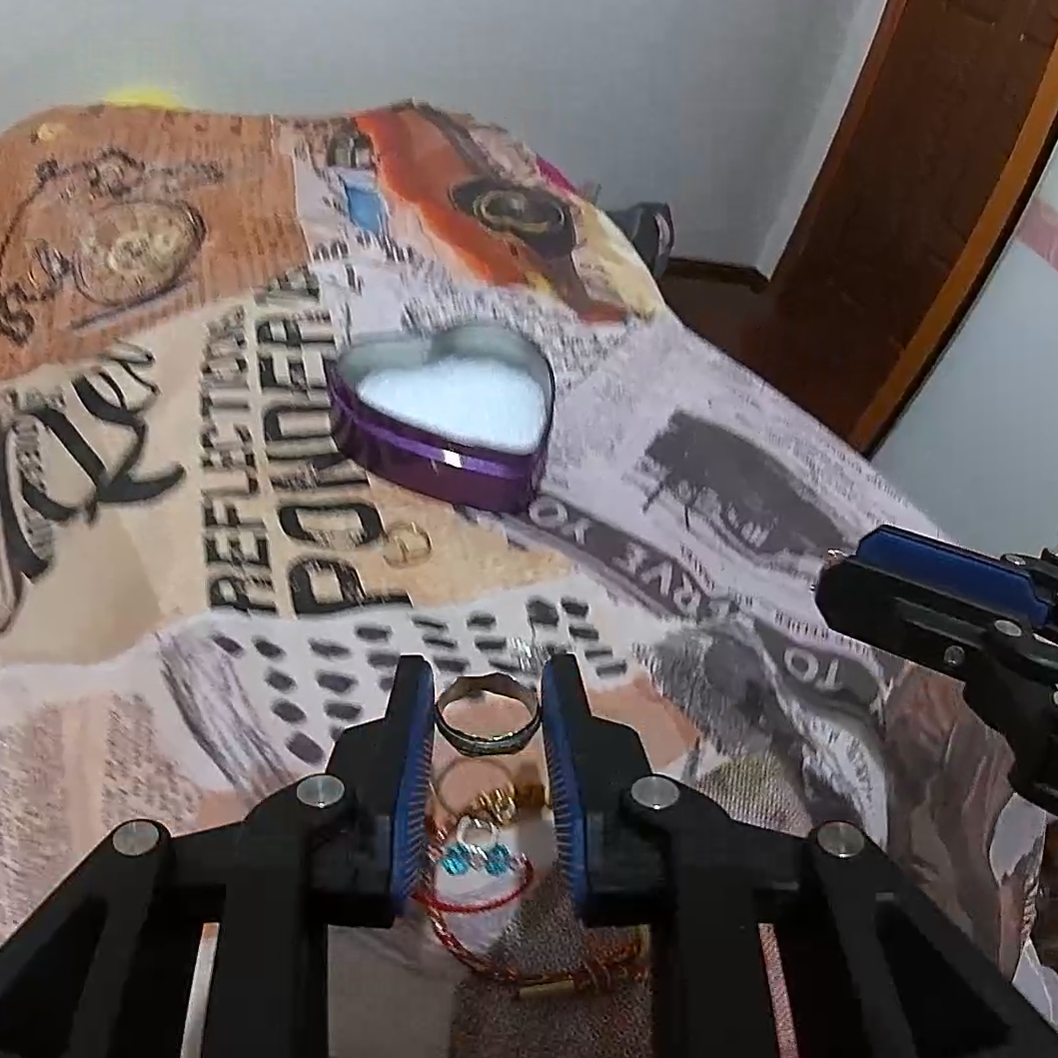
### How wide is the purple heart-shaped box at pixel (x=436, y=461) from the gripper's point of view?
9.3cm.

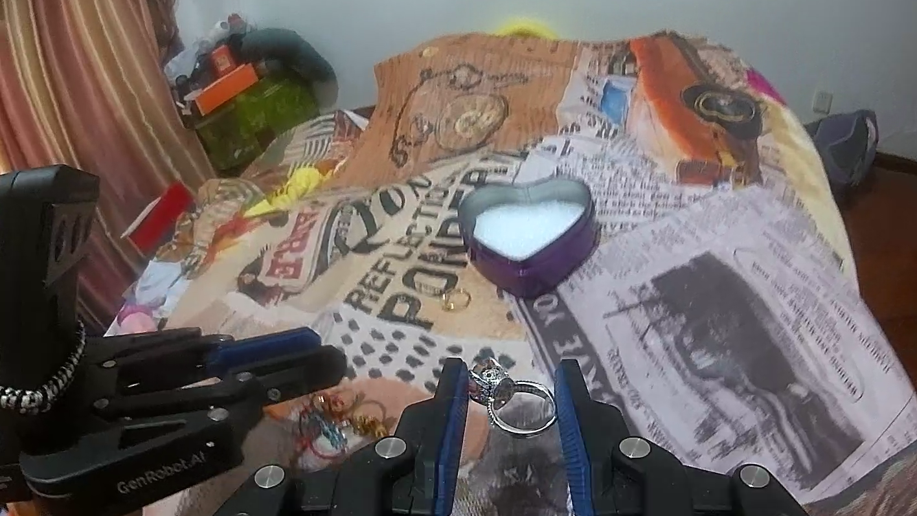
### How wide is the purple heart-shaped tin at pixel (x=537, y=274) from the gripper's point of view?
9.3cm.

